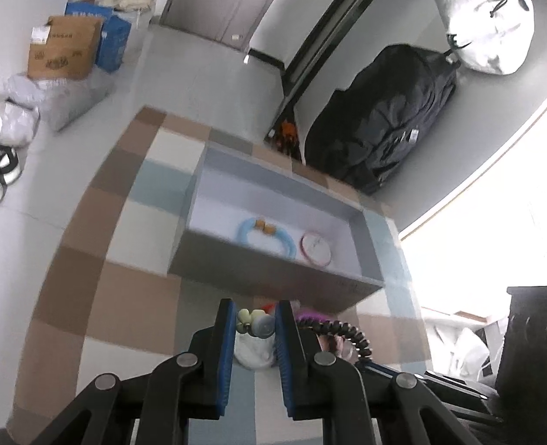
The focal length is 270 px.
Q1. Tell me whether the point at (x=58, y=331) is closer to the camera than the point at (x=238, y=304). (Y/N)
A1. Y

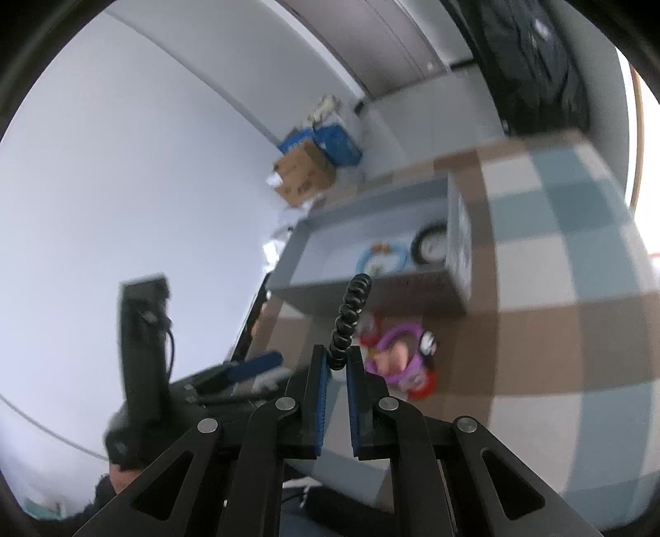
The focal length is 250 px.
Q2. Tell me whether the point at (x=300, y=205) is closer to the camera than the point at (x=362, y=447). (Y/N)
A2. N

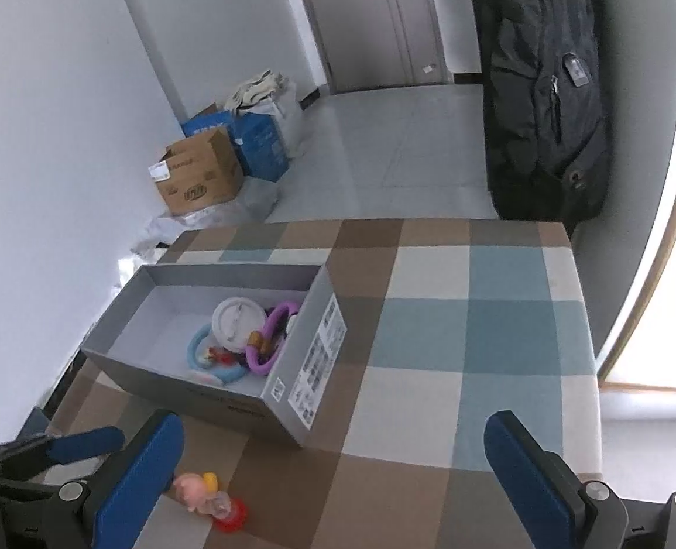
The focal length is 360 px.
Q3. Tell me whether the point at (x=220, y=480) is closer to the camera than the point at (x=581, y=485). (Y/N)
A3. N

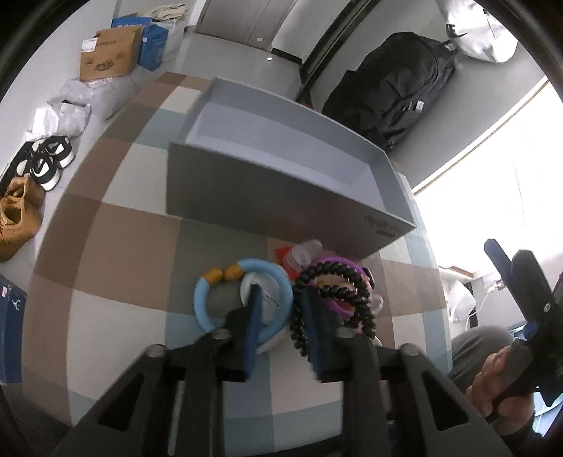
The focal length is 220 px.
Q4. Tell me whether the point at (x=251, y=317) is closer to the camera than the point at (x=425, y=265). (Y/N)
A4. Y

